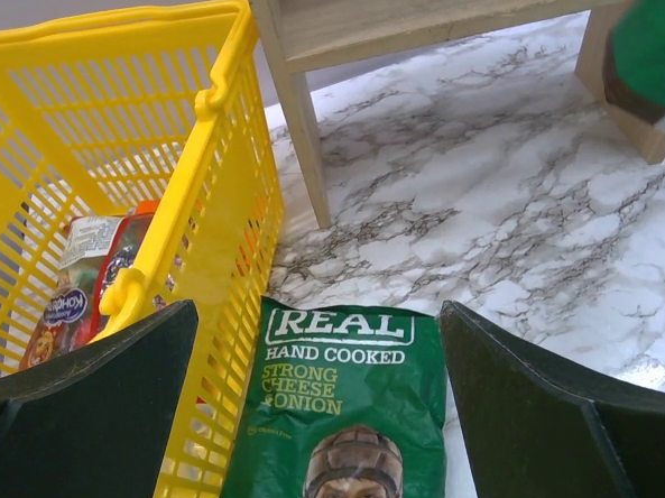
> Please tell me the depth of the spot at pixel 603,459 as seen from the camera. Reply in plain English.
Roughly 6.0cm.
> Tell me the distance from the viewpoint to the spot at pixel 593,245. Reply in plain English.
Looks like 44.7cm.
> What's the distance to the spot at pixel 221,151 from the camera position? Reply in plain English.
It's about 33.8cm away.
> Tell me if the spot at pixel 400,227 is nearer to the camera than 30cm. (yes/no)
No
> Work out how far the spot at pixel 593,245 is from the spot at pixel 221,151. Reply in plain English.
Somewhere around 37.7cm.
